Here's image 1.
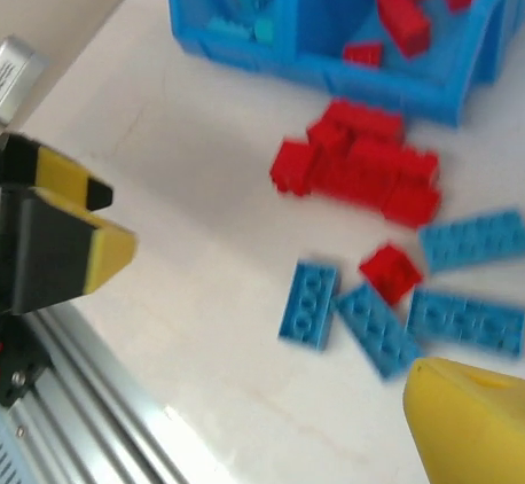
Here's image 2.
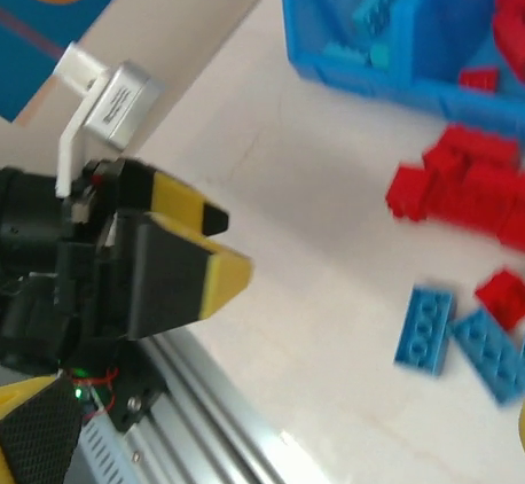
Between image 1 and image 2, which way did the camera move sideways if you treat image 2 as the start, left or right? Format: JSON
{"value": "right"}

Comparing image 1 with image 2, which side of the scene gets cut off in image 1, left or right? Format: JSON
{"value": "left"}

